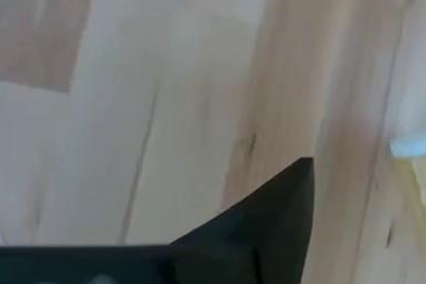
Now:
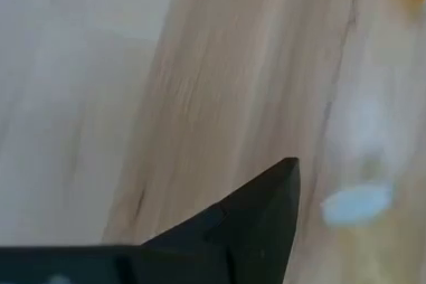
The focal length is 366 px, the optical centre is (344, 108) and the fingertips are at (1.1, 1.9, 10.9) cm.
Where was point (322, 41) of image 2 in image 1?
[386, 16]
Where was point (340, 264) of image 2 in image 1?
[402, 190]
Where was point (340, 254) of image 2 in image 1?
[403, 182]
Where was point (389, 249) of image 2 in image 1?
out of view
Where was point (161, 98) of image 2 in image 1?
[262, 70]
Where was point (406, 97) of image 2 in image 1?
out of view
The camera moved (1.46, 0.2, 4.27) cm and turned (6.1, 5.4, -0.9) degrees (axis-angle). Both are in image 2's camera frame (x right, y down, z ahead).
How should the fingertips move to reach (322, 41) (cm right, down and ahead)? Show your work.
Match in image 1: (386, 16)
Lens distortion: small
Without the rotation = (386, 16) rotated by (-6.1, -5.4, 0.9) degrees = (352, 57)
Shift in x = 352 − 322 = 30 px
Pixels from centre = 352 − 344 = 8 px
Depth = (focal length × move right − pixels from centre × move ahead) / shift = (366 × 1.46 − 8 × 4.27) / 30 = (534.36 − 34.16) / 30 = 500.2 / 30 = 16.7 cm
Right of the camera = (x − centre x) × depth / focal length = (322 − 344) × 16.7 / 366 = -1.0 cm
Down from the camera = (y − centre y) × depth / focal length = (41 − 108) × 16.7 / 366 = -3.1 cm
From the fingertips = (right, down, depth) − fingertips = (-1.0, -3.1, 16.7) − (1.1, 1.9, 10.9) = (-2.1, -5.0, 5.8) cm
Between the fingers? no
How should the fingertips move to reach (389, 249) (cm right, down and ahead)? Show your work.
Match in image 1: out of view, so can't triangulate
Depth by eye ≈ 16.7 cm
Right of the camera = (x − centre x) × depth / focal length = (389 − 344) × 16.7 / 366 = 2.1 cm
Down from the camera = (y − centre y) × depth / focal length = (249 − 108) × 16.7 / 366 = 6.4 cm
From the fingertips = (right, down, depth) − fingertips = (2.1, 6.4, 16.7) − (1.1, 1.9, 10.9) = (1.0, 4.5, 5.8) cm
Between the fingers? no
